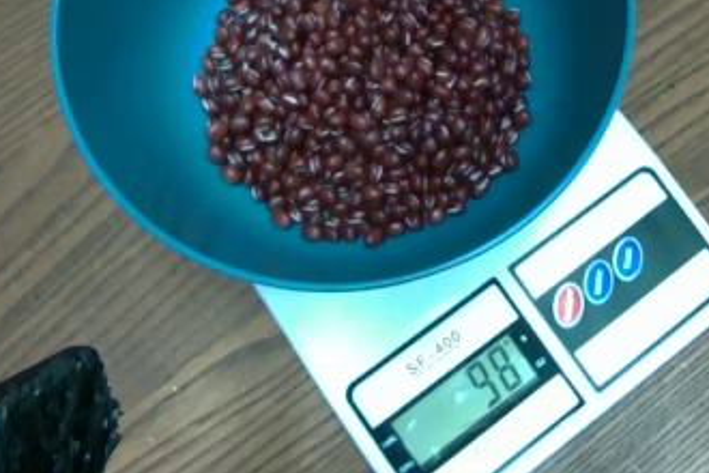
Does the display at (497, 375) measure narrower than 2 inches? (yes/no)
Yes
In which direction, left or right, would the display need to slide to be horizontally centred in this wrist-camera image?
left
